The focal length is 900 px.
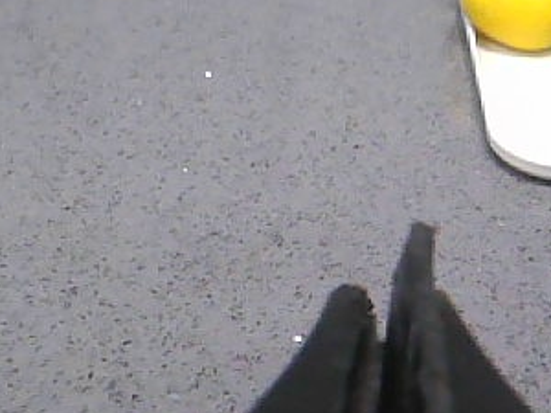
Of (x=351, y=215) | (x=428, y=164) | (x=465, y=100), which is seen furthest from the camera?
(x=465, y=100)

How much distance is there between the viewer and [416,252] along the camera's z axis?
0.124 metres

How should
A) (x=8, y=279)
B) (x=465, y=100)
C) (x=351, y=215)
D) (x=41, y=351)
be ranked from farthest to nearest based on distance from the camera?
1. (x=465, y=100)
2. (x=351, y=215)
3. (x=8, y=279)
4. (x=41, y=351)

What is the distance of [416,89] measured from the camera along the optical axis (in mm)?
523

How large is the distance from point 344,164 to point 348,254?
73 millimetres

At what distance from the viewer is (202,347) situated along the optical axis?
349mm

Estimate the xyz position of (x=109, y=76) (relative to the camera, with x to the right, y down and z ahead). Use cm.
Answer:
(-9.3, -7.4, 52.5)

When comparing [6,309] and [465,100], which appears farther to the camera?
[465,100]

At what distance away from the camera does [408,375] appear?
0.343ft

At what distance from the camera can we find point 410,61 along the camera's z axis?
553 mm

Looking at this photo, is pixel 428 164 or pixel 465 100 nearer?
pixel 428 164

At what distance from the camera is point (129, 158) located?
0.456 m

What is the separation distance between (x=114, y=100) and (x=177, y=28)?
98 millimetres

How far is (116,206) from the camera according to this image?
423mm

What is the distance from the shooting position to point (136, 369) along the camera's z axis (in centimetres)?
34.0

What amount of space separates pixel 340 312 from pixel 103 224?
30.8 centimetres

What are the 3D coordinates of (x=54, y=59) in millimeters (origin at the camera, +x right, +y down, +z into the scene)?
(-126, -85, 540)

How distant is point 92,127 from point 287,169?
0.106 metres

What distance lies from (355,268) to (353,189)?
0.060m

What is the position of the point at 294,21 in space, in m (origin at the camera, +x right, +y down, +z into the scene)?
(0.012, -0.124, 0.597)

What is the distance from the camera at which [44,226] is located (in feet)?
1.343

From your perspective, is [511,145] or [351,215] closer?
[351,215]

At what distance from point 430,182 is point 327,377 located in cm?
35.3
